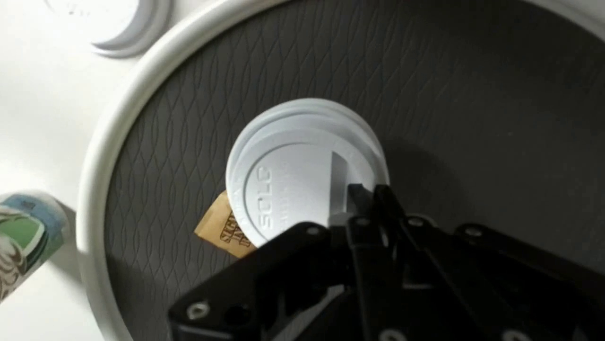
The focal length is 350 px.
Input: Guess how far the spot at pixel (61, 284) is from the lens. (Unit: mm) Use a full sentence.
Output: Looking through the camera, the spot at pixel (61, 284) is about 310 mm away.
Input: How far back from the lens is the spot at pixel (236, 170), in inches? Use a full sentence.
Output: The spot at pixel (236, 170) appears at a camera distance of 6.7 in.
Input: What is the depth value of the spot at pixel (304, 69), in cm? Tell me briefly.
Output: The spot at pixel (304, 69) sits 21.4 cm from the camera.
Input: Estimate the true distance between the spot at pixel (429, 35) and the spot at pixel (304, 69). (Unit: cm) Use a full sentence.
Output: The segment joining the spot at pixel (429, 35) and the spot at pixel (304, 69) has a length of 7.5 cm.
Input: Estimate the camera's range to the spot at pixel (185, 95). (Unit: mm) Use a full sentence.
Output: Seen from the camera, the spot at pixel (185, 95) lies at a depth of 229 mm.
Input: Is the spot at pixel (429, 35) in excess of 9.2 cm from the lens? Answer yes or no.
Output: yes
